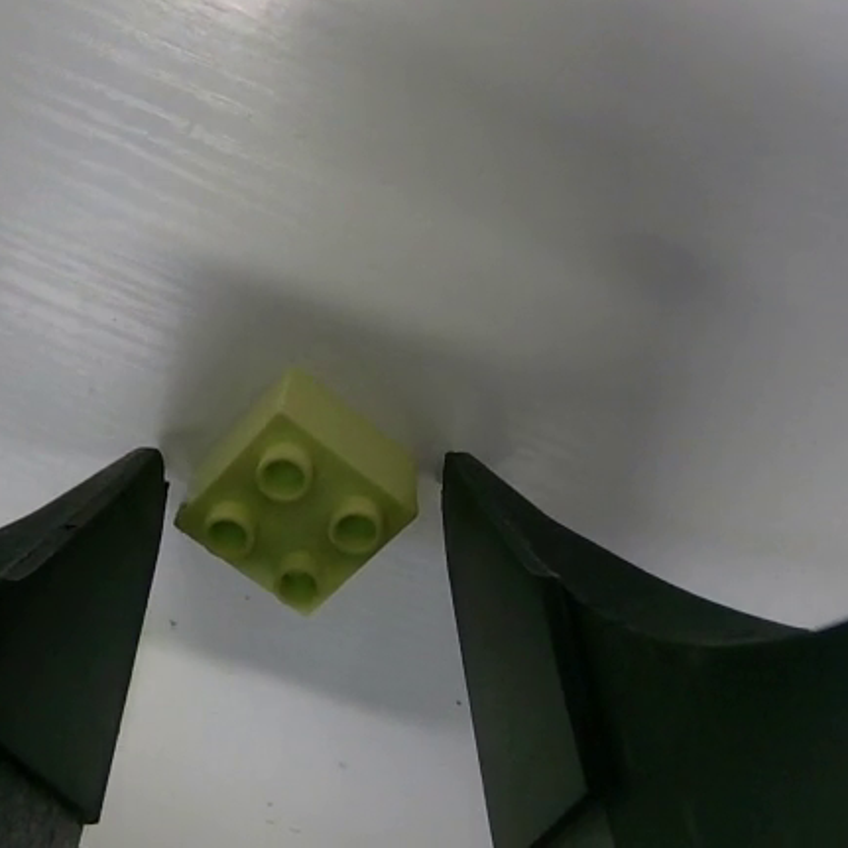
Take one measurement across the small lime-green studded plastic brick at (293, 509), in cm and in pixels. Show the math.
Real span: about 3.5 cm
Edges: (245, 573), (363, 418)
Span in pixels = sqrt((363 - 245)^2 + (573 - 418)^2) = 195 px
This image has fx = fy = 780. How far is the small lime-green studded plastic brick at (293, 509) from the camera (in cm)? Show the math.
Depth = focal length * real span / span in pixels = 780 * 3.5 / 195 = 14.0 cm
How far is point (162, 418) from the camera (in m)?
0.150
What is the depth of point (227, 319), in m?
0.141
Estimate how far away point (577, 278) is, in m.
0.134
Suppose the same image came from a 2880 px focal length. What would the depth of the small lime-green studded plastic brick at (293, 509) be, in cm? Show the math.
Depth = focal length * real span / span in pixels = 2880 * 3.5 / 195 = 51.7 cm
